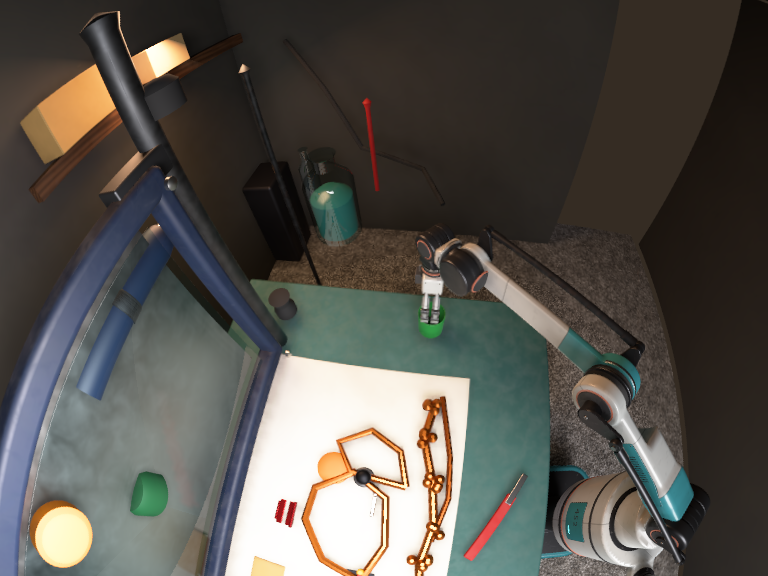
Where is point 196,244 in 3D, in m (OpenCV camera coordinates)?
(-0.372, -0.086, 0.564)

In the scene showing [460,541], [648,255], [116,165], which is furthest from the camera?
[648,255]

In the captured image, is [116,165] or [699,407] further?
[699,407]

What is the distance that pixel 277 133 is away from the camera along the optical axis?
6.069 ft

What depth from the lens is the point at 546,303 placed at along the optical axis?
6.419 ft

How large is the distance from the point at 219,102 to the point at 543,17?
5.646 feet

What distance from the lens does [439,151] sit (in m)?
1.810

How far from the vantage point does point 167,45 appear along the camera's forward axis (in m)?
0.781

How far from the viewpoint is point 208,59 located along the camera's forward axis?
109.6cm

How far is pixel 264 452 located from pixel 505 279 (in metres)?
0.831

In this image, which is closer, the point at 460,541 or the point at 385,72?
the point at 460,541

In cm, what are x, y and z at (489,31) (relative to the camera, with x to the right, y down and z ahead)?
(50.9, -123.8, 115.5)

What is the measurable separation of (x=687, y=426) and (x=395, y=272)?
91.33 inches

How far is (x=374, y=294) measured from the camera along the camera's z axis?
1161mm

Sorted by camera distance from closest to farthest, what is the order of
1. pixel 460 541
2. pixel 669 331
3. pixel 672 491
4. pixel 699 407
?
pixel 672 491 < pixel 460 541 < pixel 699 407 < pixel 669 331

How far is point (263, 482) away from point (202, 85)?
1.760 metres

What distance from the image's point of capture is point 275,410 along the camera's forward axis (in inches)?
36.55

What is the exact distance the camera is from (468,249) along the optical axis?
0.662 m

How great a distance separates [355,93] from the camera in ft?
5.160

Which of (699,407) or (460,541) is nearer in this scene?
(460,541)

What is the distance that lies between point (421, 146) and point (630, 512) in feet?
6.407

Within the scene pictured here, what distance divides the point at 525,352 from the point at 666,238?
6.427 feet

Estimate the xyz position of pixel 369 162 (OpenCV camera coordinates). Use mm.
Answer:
(-93, -804, 1962)
